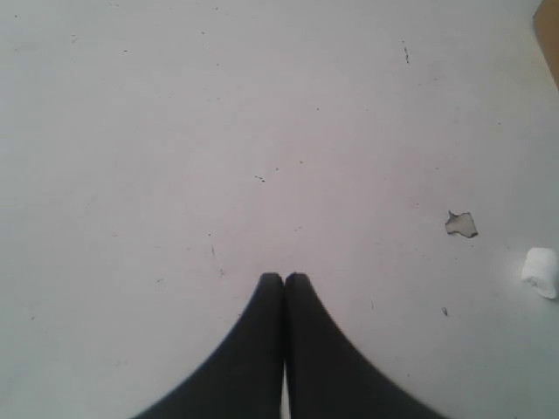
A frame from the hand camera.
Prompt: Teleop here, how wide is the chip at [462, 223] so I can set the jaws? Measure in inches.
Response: 0.8 in

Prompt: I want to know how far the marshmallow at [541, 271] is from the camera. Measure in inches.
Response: 9.9 in

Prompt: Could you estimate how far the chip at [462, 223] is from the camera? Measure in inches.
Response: 11.6 in

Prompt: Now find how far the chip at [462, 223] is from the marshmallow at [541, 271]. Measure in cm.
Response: 5.6 cm

